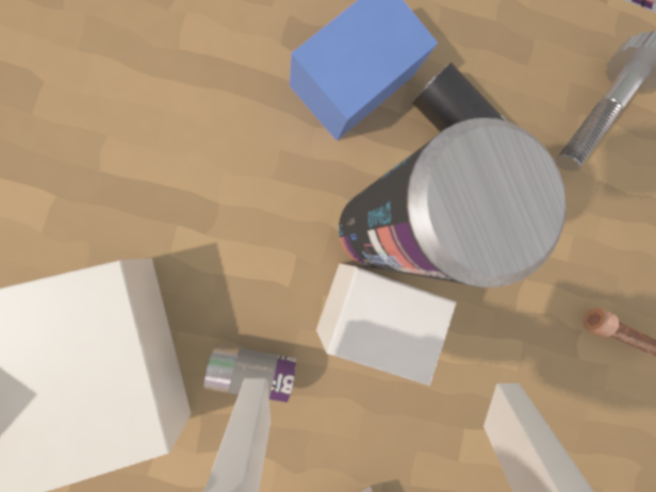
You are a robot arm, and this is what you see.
What's the additional depth of the battery near (249, 364) compared with the can near (461, 208)?
(A) 148 millimeters (B) 44 millimeters (C) 66 millimeters (D) 99 millimeters

D

Checking: how far is the box near (78, 378) from my camera right now?
(A) 169 millimeters (B) 94 millimeters

A

So how far is the block near (384, 324) from the box near (78, 378)?
(A) 259 millimeters (B) 155 millimeters

B

i need the depth for the block near (384, 324)
(A) 97 millimeters (B) 180 millimeters

B

The spot at pixel (480, 343): how much farther than the spot at pixel (84, 213)?
(A) 35 millimeters (B) 64 millimeters

A

What's the camera's distance to the bolt near (612, 327)?
(A) 72 millimeters (B) 239 millimeters (C) 132 millimeters (D) 434 millimeters

B

